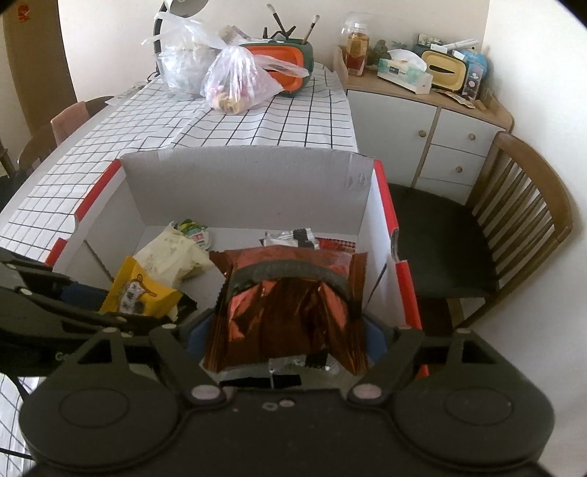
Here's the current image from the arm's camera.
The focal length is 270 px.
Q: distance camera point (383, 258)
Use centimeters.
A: 20.1
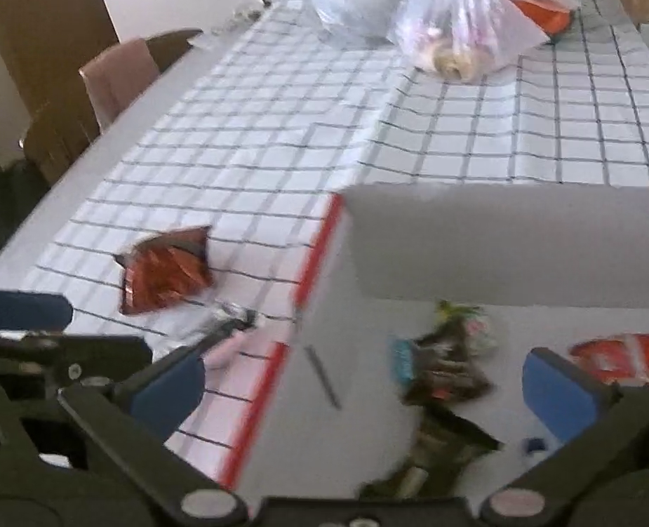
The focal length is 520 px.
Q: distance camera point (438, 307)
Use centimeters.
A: 37.0
